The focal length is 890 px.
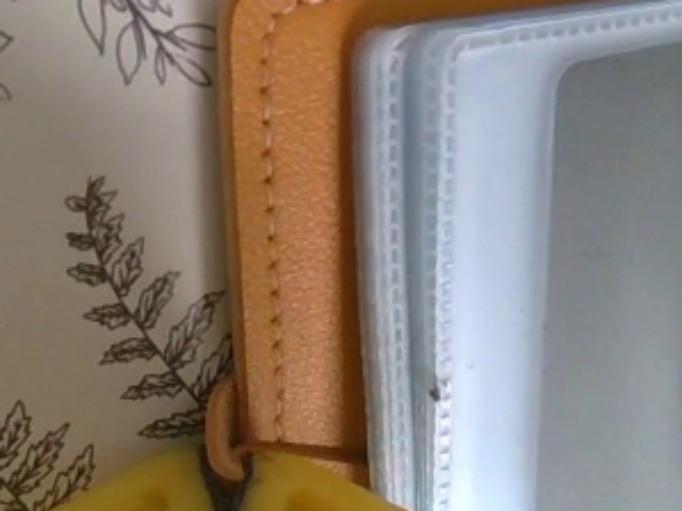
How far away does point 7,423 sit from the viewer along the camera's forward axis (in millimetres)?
85

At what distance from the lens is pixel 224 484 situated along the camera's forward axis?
84 millimetres

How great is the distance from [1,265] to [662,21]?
0.072 meters

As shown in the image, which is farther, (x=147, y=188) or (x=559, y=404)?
(x=559, y=404)

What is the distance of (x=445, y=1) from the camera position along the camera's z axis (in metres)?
0.088

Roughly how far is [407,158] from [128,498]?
1.60 inches

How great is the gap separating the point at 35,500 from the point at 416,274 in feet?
0.147

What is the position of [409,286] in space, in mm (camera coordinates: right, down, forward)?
(6, 3, 90)

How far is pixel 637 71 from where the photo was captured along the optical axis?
96mm

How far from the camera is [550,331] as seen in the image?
0.332 feet

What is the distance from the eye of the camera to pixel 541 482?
0.356ft

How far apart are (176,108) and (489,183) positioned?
3.1 centimetres

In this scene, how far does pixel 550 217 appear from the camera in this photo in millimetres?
95

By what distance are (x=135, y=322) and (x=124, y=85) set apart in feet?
0.079

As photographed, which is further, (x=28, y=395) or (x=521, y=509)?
(x=521, y=509)

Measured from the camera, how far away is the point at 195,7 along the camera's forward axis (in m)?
0.081

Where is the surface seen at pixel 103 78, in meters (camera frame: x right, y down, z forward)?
(-0.022, -0.016, 0.078)

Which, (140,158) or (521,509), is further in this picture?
(521,509)

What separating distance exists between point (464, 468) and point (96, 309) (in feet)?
0.142

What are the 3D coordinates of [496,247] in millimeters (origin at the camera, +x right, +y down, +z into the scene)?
(15, -1, 92)

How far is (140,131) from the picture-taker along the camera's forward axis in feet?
0.268
